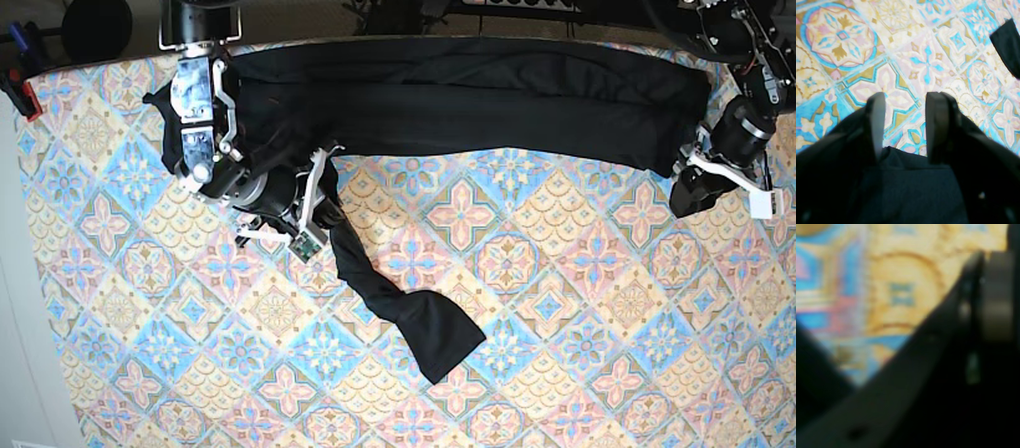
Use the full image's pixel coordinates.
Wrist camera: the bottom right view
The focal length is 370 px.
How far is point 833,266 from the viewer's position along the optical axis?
0.520 feet

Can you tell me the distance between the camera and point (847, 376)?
0.155 meters

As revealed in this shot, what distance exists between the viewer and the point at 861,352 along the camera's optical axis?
157 millimetres

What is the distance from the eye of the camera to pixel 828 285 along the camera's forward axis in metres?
0.160

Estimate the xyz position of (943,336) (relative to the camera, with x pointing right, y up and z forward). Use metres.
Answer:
(0.009, 0.000, 0.087)

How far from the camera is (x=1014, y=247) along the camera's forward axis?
12.9cm

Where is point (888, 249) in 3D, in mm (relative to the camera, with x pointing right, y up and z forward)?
(-7, 34, 152)

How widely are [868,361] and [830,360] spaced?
1.3 cm

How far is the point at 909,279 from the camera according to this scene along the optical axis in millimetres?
150

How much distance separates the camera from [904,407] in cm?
6.7

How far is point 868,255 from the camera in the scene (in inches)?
6.07

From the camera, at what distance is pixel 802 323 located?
16.2 centimetres

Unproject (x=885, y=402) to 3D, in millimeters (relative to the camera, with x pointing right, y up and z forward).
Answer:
(-3, -11, 69)
